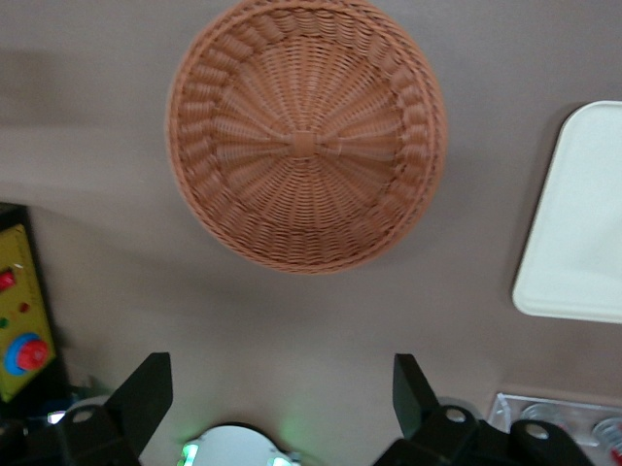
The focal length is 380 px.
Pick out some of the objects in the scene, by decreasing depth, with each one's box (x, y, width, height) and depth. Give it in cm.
1. clear plastic container: [488, 393, 134, 73]; 56.5 cm
2. yellow control box: [0, 224, 56, 179]; 53.4 cm
3. white plastic tray: [513, 101, 109, 222]; 47.1 cm
4. round wicker basket: [167, 0, 280, 274]; 42.6 cm

